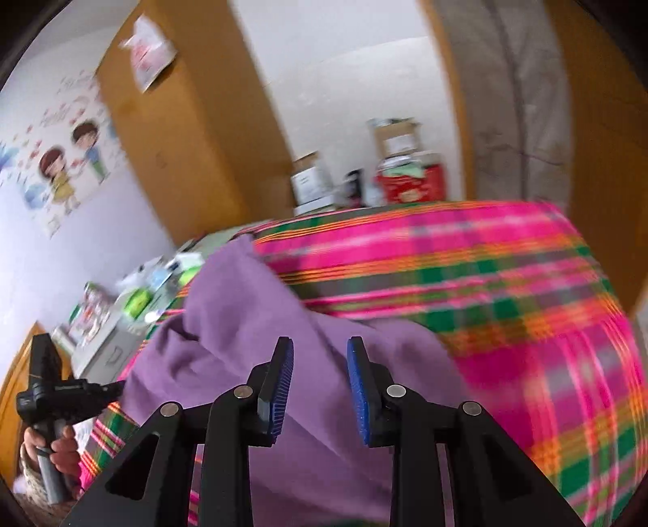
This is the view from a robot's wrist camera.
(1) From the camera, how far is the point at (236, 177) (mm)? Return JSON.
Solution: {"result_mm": 1027}
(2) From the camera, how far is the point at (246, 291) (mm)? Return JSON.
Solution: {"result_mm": 286}
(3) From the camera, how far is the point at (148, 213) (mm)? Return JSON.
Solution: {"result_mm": 1347}
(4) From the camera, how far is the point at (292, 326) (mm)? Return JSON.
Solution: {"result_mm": 240}
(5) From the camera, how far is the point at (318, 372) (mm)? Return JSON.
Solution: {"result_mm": 179}
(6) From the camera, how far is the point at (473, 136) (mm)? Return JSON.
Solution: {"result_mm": 1087}
